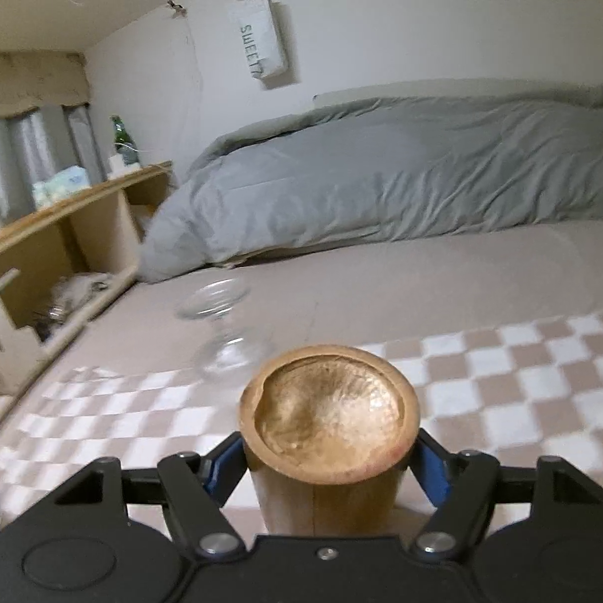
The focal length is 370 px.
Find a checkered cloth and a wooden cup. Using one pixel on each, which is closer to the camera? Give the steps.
Checkered cloth: at (584, 389), depth ≈ 25.0 cm
Wooden cup: at (329, 418), depth ≈ 12.3 cm
Depths: 12.3 < 25.0
Answer: wooden cup
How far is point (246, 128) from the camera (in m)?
1.012
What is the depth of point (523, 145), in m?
0.799
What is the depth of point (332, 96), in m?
1.010
